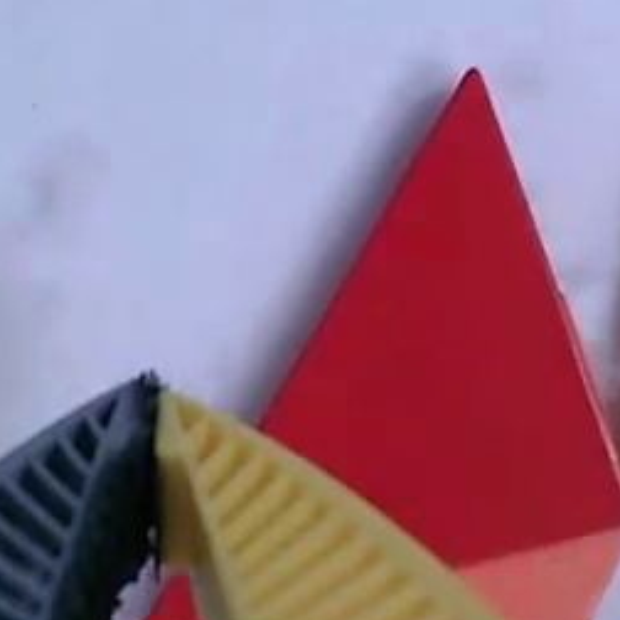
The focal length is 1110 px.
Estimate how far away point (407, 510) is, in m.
0.15
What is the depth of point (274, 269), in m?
0.16
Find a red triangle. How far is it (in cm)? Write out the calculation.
Pixel: (439, 392)
Endpoints: (276, 396), (560, 293)
Size in the image = √((560 − 276)² + (396 − 293)²) = 302 px
Real size ≈ 4.1 cm
Distance = focal length × real size ÷ size in the image = 1110 × 4.1 ÷ 302 = 15.1 cm
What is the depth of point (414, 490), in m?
0.15
